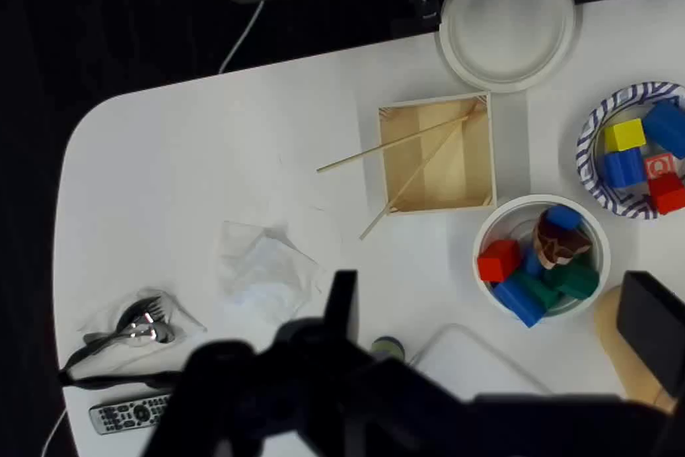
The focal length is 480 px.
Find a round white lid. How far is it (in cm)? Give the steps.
Position in the image: (508, 34)
Edge pixels: (438, 44), (571, 44)
Apparent size = 571 - 438 = 133 px
Physical size ≈ 15.0 cm
Depth = focal length × physical size / apparent size = 480 × 15.0 / 133 = 54.1 cm
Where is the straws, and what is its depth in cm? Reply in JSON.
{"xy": [405, 138], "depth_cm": 59.4}
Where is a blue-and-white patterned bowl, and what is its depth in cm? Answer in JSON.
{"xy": [587, 156], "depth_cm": 56.2}
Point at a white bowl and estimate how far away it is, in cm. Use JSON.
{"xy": [531, 199], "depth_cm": 54.4}
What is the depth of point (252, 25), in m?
1.419
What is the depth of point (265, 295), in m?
0.681
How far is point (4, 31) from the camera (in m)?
1.594
